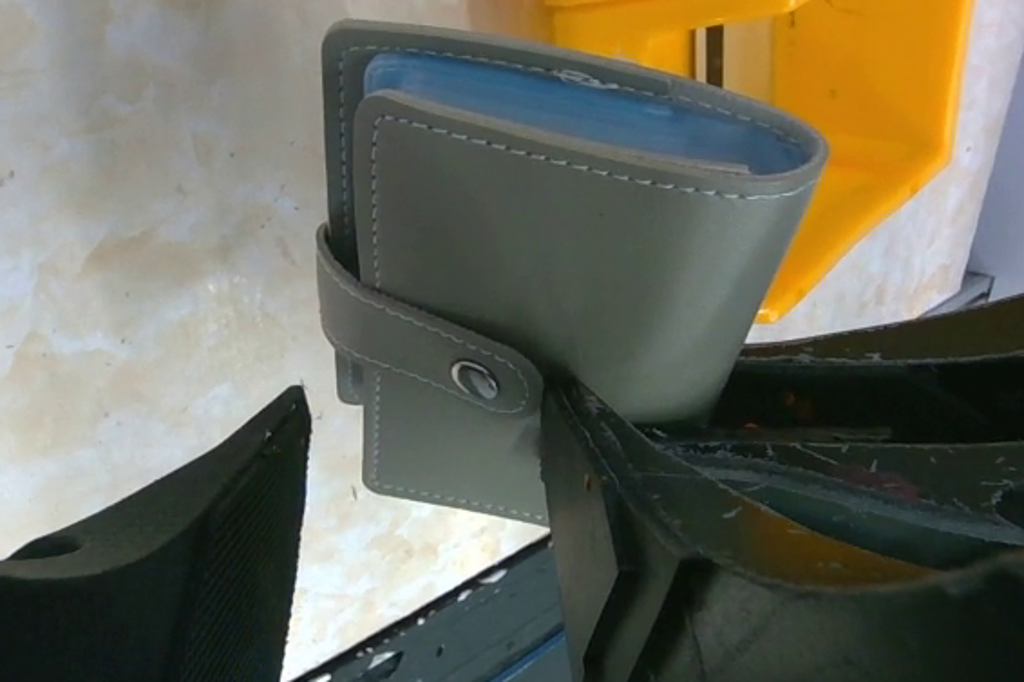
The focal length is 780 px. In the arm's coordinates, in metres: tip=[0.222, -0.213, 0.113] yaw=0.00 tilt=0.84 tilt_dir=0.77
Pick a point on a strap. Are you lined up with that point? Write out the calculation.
Strap: at (382, 331)
Spot straight below the gripper: (406, 385)
Offset right in the image ≈ -0.007 m
Offset up in the image ≈ 0.013 m
Image right, in the arm's axes = (cos(yaw), sin(yaw)) = (cos(0.00), sin(0.00)) = (1.000, 0.000)
Image up, in the arm's axes = (-sin(yaw), cos(yaw)) = (0.000, 1.000)
Move = offset right × image right + offset up × image up = -0.007 × (1.000, 0.000) + 0.013 × (0.000, 1.000) = (-0.007, 0.013) m
Goal = tip + move = (0.222, -0.213) + (-0.007, 0.013) = (0.215, -0.200) m
Length of the move = √((-0.007)² + 0.013²) = 0.015 m
Lined up (within 0.02 m)? 0.015 < 0.02, so yes
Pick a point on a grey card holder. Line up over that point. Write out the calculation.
Grey card holder: at (568, 192)
Spot straight below the gripper: (406, 385)
Offset right in the image ≈ 0.004 m
Offset up in the image ≈ 0.043 m
Image right, in the arm's axes = (cos(yaw), sin(yaw)) = (cos(0.00), sin(0.00)) = (1.000, 0.000)
Image up, in the arm's axes = (-sin(yaw), cos(yaw)) = (0.000, 1.000)
Move = offset right × image right + offset up × image up = 0.004 × (1.000, 0.000) + 0.043 × (0.000, 1.000) = (0.004, 0.043) m
Goal = tip + move = (0.222, -0.213) + (0.004, 0.043) = (0.226, -0.170) m
Length of the move = √(0.004² + 0.043²) = 0.043 m
Lined up before the move (within 0.02 m)? 0.043 ≥ 0.02, so no
